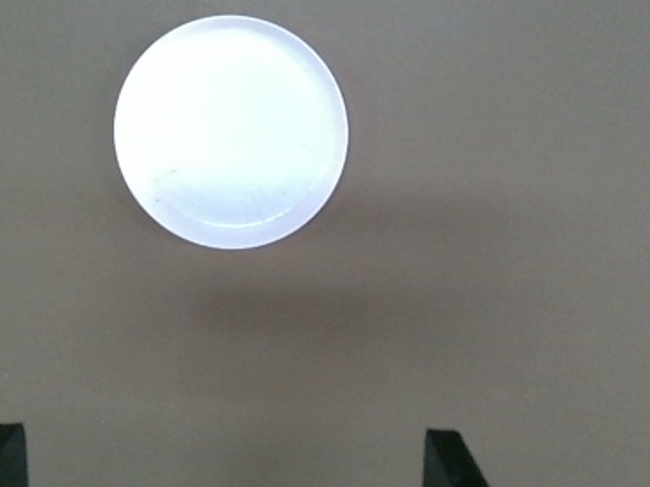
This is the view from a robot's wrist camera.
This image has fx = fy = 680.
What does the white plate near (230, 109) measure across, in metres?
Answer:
My estimate is 0.186 m.
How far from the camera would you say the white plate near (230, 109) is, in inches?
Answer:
The white plate near (230, 109) sits about 21.4 in away.
